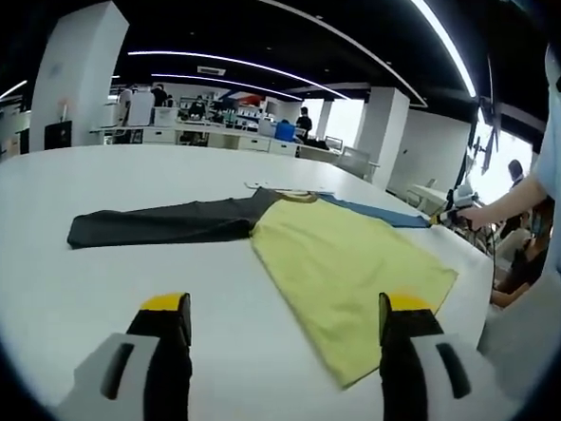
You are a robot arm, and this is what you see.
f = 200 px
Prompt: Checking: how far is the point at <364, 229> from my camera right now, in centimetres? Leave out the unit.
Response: 41.0

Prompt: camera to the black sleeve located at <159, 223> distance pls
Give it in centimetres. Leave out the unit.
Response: 26.5

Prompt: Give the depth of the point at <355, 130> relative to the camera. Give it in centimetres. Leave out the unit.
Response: 493.6

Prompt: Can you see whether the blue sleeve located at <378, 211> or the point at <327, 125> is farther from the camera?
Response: point at <327, 125>

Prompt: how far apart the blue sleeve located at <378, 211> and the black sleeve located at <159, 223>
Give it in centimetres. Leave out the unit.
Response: 57.3

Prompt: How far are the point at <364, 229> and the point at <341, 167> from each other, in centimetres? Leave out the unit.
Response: 264.8

